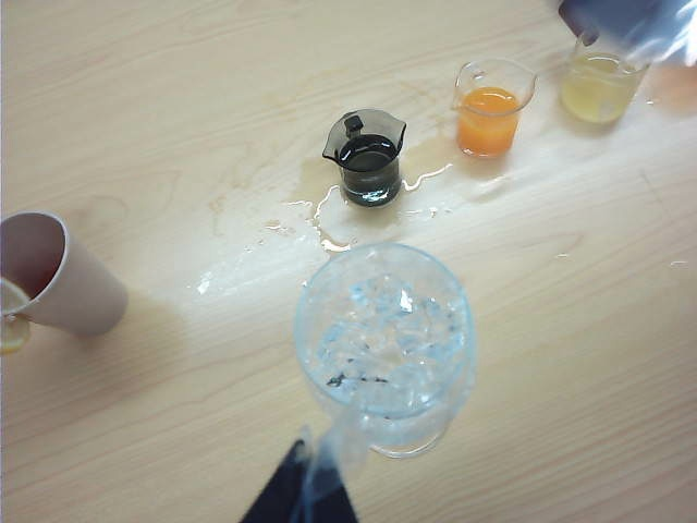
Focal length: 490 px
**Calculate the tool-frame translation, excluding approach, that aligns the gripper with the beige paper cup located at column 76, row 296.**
You'd move 19.1 cm left and 11.1 cm down.

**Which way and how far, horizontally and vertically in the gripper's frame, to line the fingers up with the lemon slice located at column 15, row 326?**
Move 21.5 cm left and 11.3 cm down.

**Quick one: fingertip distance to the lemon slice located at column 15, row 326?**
The lemon slice located at column 15, row 326 is 31.1 cm away.

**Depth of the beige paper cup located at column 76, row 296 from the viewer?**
Looks like 35.0 cm.

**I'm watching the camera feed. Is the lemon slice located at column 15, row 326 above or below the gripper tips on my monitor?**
In the picture, the lemon slice located at column 15, row 326 is above the gripper tips.

